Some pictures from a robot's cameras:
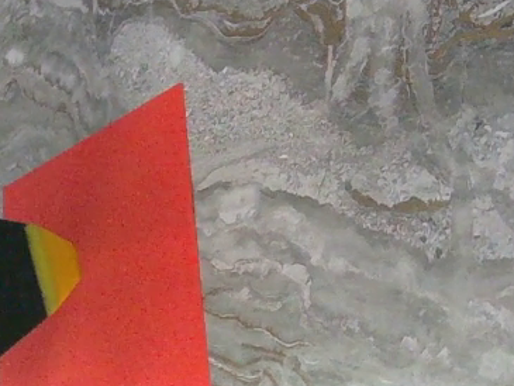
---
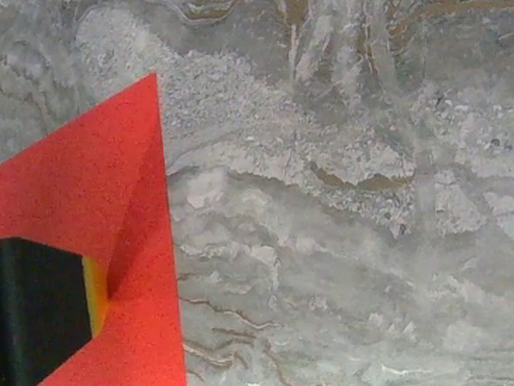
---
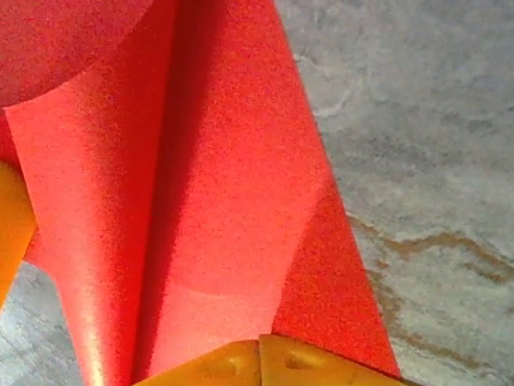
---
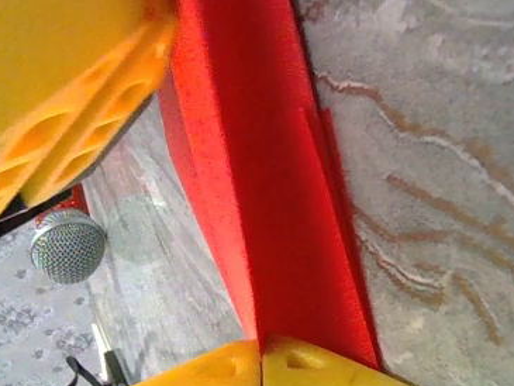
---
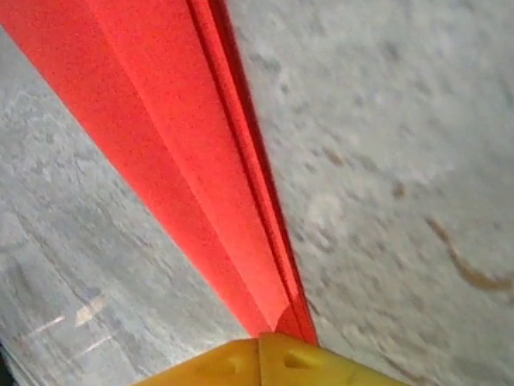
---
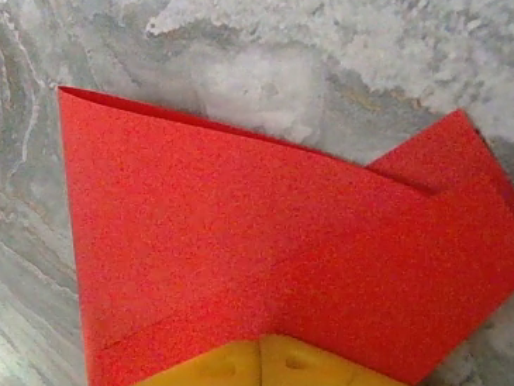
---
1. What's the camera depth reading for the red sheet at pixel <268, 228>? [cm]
about 8.7 centimetres
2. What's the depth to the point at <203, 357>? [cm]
about 8.4 centimetres
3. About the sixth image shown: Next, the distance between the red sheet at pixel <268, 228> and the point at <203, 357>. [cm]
about 2.2 centimetres
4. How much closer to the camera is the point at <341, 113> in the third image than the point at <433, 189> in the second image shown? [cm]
11.1 centimetres
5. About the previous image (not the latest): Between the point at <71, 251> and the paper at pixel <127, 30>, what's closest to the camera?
the paper at pixel <127, 30>
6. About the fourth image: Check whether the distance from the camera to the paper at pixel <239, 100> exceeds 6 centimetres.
yes
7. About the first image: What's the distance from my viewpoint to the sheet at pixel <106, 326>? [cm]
about 29.2 centimetres
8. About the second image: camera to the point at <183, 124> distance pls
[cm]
about 24.9 centimetres
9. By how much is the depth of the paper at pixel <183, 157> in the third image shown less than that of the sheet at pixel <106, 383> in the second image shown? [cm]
18.5 centimetres
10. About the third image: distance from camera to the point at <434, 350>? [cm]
about 6.9 centimetres
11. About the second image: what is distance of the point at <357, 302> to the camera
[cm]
about 18.6 centimetres
